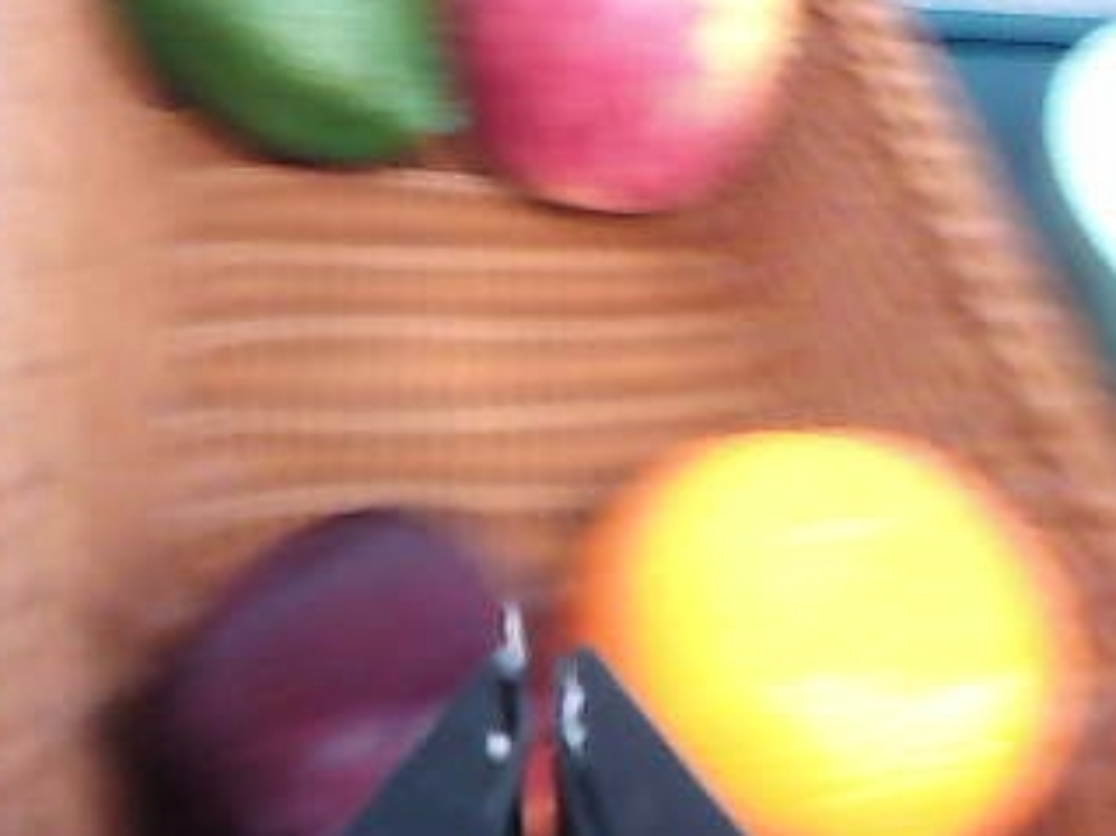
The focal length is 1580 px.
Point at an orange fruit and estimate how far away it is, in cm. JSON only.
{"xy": [834, 617], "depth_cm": 24.0}
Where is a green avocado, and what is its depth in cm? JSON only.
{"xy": [281, 15], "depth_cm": 33.1}
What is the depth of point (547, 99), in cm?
33.8
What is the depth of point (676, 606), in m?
0.246
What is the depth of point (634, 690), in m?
0.247
